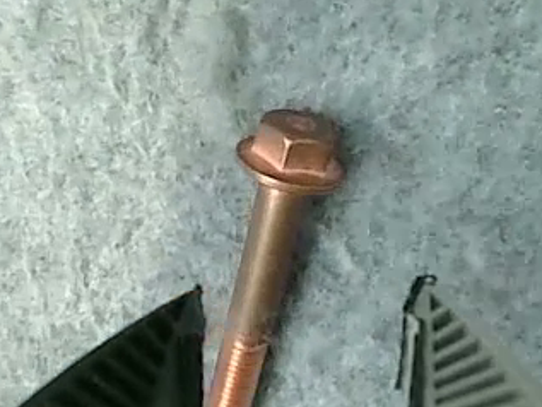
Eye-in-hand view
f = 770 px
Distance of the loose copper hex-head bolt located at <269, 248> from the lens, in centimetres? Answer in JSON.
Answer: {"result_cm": 15.1}
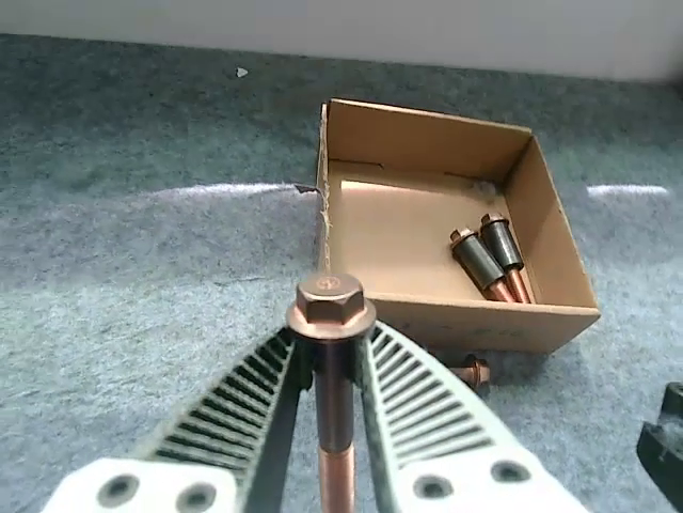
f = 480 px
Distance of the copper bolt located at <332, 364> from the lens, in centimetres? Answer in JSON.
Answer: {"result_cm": 12.0}
